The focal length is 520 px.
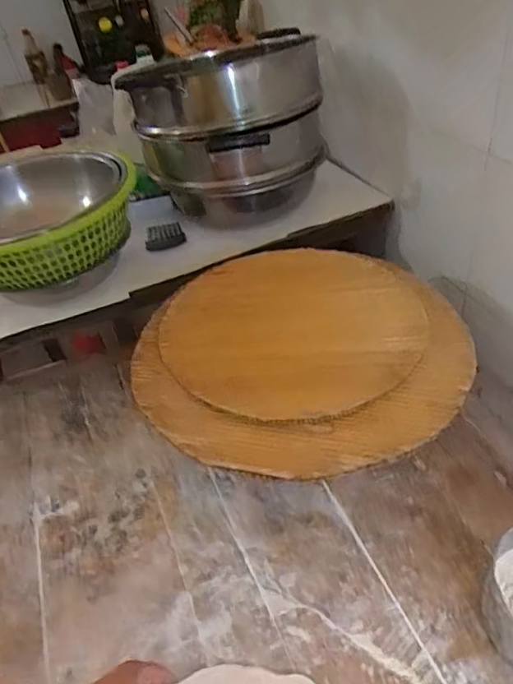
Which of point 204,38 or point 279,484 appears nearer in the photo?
point 279,484

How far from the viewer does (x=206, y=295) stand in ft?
2.650

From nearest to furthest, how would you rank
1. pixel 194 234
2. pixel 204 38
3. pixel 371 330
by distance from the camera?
pixel 371 330, pixel 194 234, pixel 204 38

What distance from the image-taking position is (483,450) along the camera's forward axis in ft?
2.368

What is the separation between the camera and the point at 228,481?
0.730 metres

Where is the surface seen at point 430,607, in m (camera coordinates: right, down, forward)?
(0.195, 0.297, 0.579)

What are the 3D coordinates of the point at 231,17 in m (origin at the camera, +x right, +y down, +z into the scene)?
(-0.056, -0.728, 1.160)

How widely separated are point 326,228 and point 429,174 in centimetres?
21.5

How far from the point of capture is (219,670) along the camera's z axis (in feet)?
1.812

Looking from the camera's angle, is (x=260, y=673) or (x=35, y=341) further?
(x=35, y=341)

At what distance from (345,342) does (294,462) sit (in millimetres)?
205

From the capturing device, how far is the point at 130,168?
0.913 meters

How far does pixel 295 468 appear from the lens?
55.2 centimetres

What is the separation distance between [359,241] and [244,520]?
0.623 meters

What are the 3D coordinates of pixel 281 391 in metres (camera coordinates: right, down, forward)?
(0.030, 0.060, 0.621)

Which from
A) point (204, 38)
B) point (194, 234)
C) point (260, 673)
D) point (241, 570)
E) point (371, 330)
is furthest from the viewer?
point (204, 38)

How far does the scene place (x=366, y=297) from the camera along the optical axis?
0.771 metres

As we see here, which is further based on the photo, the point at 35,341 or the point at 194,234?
the point at 194,234

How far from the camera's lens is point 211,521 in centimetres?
69.5

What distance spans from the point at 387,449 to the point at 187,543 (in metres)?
0.298

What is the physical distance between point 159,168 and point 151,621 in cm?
72.8

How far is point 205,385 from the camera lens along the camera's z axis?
66.1 centimetres

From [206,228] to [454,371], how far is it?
62.6 cm
